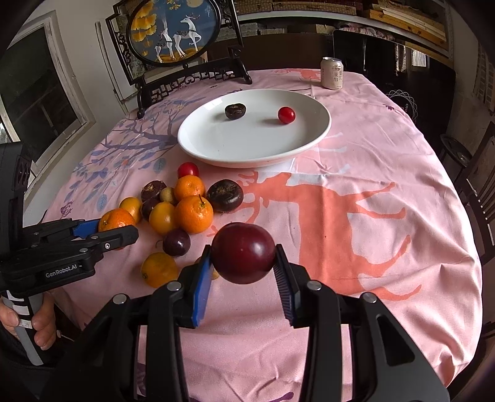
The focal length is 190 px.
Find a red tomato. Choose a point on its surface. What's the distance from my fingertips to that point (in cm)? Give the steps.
Where the fingertips would meet: pixel (246, 254), depth ≈ 12.9 cm
Red tomato: pixel (188, 168), depth ≈ 24.1 cm
Ahead = object depth - fingertip depth = 24.1 - 12.9 = 11.2 cm
Right of the fingertips ≈ -7.6 cm
Down from the fingertips ≈ -8.1 cm
Straight-line distance = √(ahead² + right² + down²) = √(11.2² + (-7.6)² + (-8.1)²) = 15.8 cm
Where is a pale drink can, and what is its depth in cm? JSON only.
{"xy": [332, 67], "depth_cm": 36.7}
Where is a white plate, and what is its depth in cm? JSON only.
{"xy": [255, 140], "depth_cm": 28.7}
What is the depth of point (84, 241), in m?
0.104
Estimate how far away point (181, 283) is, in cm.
8.0
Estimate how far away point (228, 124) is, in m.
0.333
